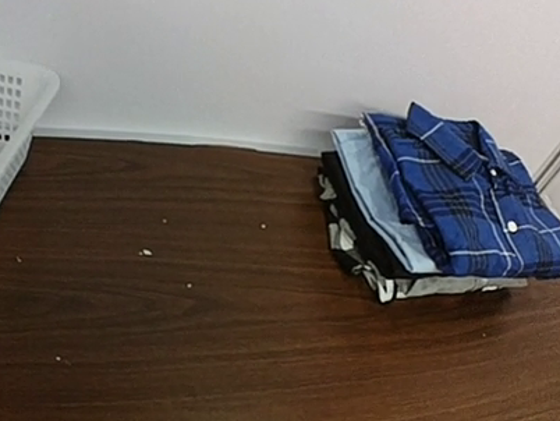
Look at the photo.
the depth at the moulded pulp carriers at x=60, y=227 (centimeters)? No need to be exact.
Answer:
I don't see any moulded pulp carriers in this image.
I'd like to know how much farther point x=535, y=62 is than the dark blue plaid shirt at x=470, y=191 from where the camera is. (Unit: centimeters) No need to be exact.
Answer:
17 centimetres more distance.
